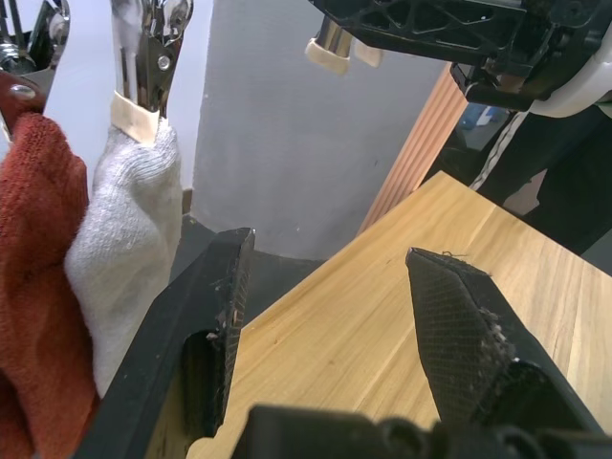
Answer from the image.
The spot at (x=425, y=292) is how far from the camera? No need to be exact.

It's about 9 cm away.

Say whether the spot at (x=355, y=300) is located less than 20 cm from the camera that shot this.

No

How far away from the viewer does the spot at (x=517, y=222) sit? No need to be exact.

45 cm.

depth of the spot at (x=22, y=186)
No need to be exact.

That's 10 cm.

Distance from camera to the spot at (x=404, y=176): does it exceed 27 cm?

Yes

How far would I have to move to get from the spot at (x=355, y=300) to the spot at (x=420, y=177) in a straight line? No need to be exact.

Somewhere around 24 cm.

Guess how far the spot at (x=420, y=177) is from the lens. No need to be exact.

Close to 50 cm.

